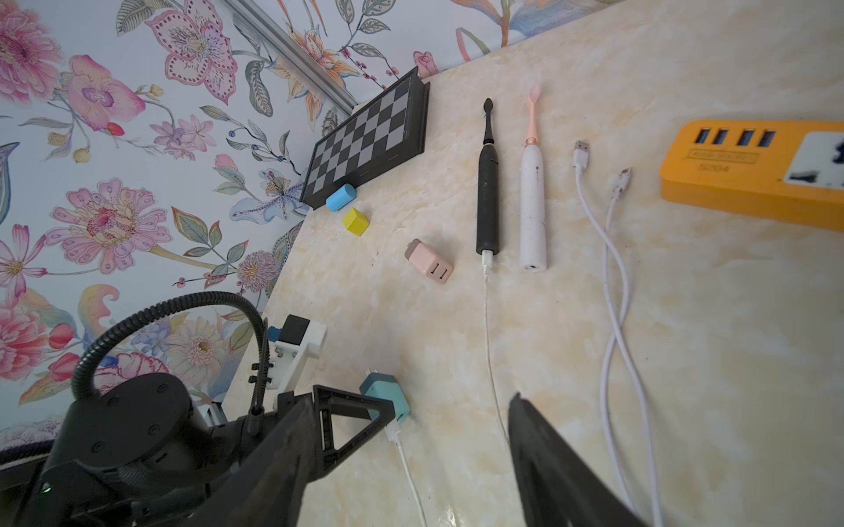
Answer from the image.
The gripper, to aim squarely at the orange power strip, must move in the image up.
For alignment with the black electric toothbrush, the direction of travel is right.
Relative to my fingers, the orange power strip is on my right.
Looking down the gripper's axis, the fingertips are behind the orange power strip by 5.1 inches.
